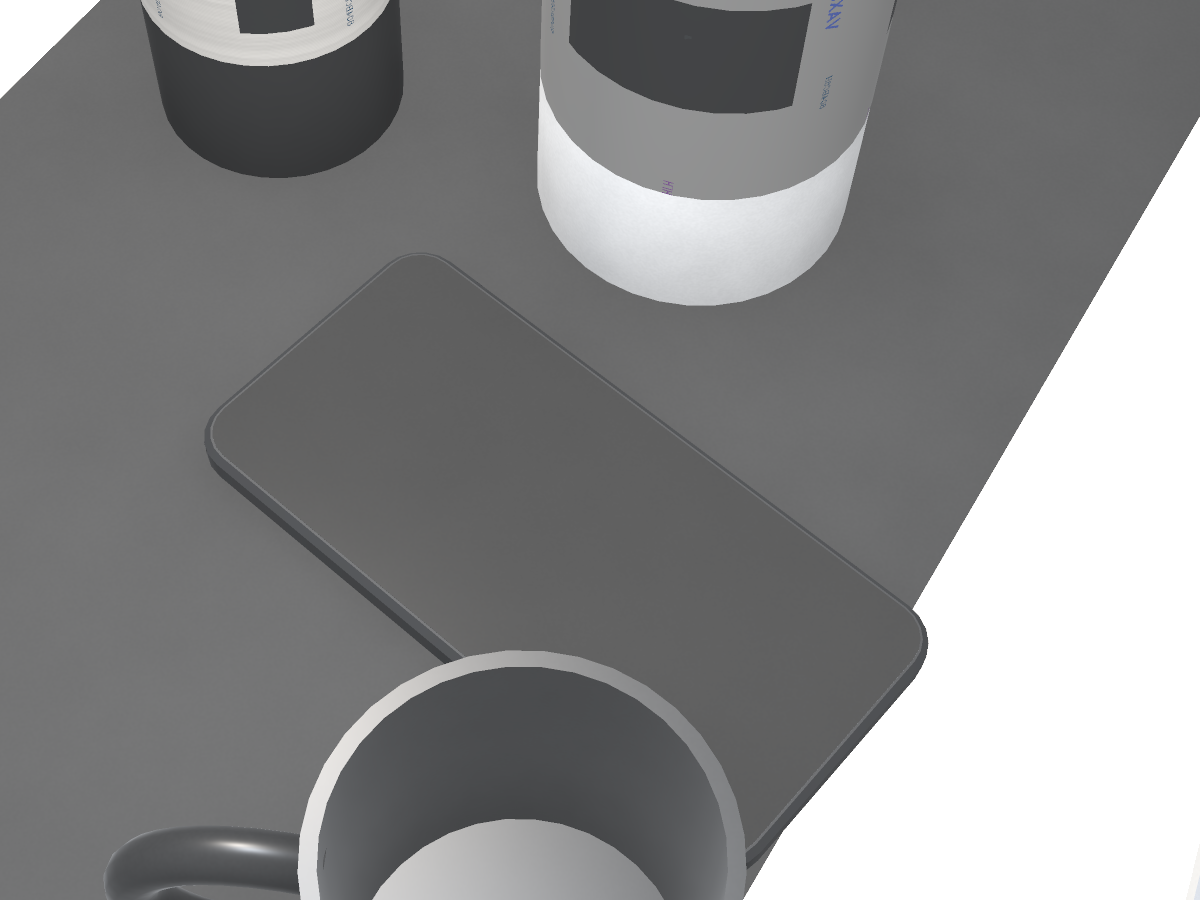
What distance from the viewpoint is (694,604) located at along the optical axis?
0.42 metres

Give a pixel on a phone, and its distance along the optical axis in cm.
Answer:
[563, 528], 42.9 cm

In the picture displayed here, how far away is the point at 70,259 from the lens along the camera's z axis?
0.47m

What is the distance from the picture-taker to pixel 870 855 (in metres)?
0.40

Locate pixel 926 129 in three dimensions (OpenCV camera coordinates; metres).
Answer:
(0.082, -0.080, 0.501)

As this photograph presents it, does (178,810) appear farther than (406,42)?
No

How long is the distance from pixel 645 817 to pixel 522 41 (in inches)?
8.75

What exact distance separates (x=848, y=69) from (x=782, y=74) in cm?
1.9

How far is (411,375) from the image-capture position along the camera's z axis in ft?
1.47

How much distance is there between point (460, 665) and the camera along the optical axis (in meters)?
0.34

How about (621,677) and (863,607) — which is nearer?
(621,677)

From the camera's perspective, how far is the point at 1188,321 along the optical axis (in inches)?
18.69

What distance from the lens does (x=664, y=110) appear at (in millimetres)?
414

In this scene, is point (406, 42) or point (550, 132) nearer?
point (550, 132)

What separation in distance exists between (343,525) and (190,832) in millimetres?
108

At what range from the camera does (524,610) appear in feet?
1.37

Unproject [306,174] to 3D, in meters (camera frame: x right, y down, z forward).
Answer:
(-0.071, -0.067, 0.484)

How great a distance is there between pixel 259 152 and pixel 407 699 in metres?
0.19
